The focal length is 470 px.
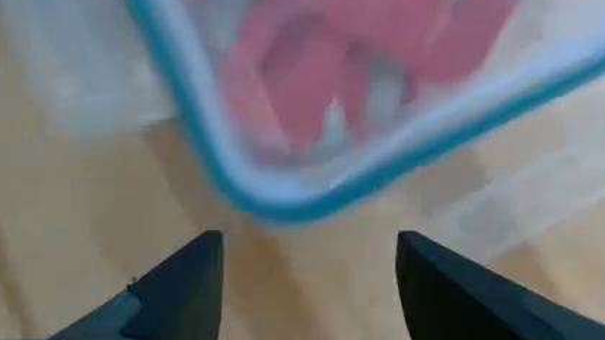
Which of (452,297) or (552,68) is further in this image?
(552,68)

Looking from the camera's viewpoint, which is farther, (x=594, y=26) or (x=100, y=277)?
(x=594, y=26)

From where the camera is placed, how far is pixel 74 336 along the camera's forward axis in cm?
5.8

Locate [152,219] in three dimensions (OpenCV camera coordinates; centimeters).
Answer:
(-6.8, 2.2, 20.7)

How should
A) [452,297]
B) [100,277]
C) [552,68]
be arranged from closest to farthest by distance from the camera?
[452,297], [100,277], [552,68]

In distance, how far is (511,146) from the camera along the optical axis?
22.5cm

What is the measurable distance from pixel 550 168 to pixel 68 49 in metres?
0.234

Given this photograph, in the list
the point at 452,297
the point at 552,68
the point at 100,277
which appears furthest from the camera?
the point at 552,68

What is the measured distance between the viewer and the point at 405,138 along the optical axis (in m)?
0.222

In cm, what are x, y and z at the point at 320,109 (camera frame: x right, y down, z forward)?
(0.8, -2.8, 22.1)

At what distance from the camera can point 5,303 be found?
0.196 meters

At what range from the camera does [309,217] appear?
21.2cm

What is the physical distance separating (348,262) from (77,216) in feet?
0.405

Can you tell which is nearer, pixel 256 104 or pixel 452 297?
pixel 452 297

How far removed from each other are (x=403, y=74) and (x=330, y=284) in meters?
0.104

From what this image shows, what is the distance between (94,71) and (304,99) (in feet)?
0.328

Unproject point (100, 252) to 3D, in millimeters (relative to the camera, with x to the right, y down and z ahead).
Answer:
(-90, 37, 203)

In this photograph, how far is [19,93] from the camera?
211mm

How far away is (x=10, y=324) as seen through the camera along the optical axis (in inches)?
7.68

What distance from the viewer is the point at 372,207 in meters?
0.215

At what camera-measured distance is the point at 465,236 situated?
0.709 ft

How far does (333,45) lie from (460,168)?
0.083m
